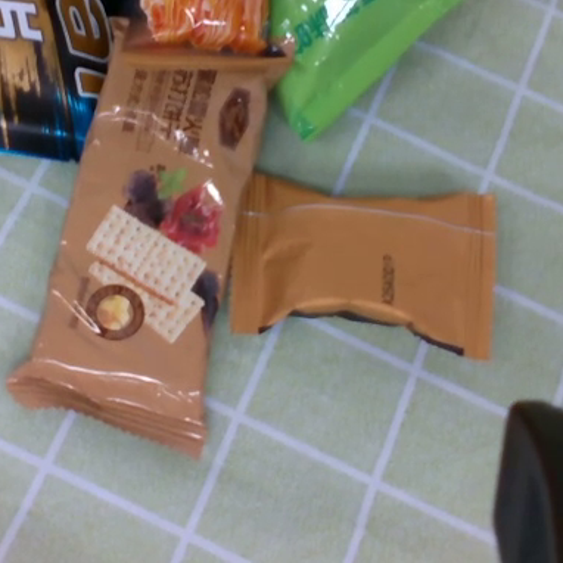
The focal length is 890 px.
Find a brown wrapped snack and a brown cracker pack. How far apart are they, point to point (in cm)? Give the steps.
Brown wrapped snack: pixel (363, 267), depth ≈ 27.6 cm
Brown cracker pack: pixel (149, 254), depth ≈ 27.1 cm
Offset in the image plane ≈ 6.6 cm
Depth offset = 27.6 - 27.1 = 0.5 cm
Straight-line distance = sqrt(offset in the image plane^2 + depth offset^2) = sqrt(6.6^2 + 0.5^2) = 6.6 cm
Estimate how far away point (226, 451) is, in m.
0.274
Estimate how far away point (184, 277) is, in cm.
27.0
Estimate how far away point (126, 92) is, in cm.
28.2
